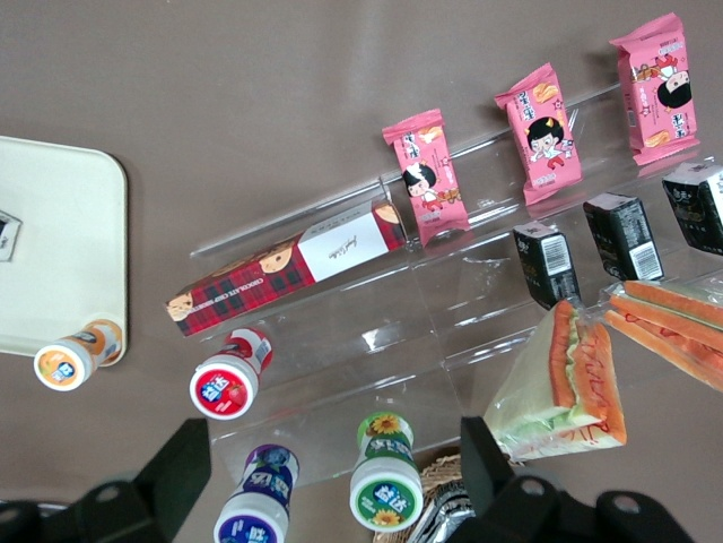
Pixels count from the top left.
Operator: Looking at the image, how far left or right of the fingertips is the small black box at (543, 249), in centimetres? No need to be exact. Write numbers in words.
Robot: Fifteen centimetres right
Operator: Teleop question: on the wrist feed, do I drive up or down to aim at the small black box at (543, 249)?
Robot: Up
Operator: What is the forward (approach-axis) distance from the jaw tips to the small black box at (543, 249), in centimetres? No need to be exact. Write numbers in words.
Robot: Twenty-one centimetres
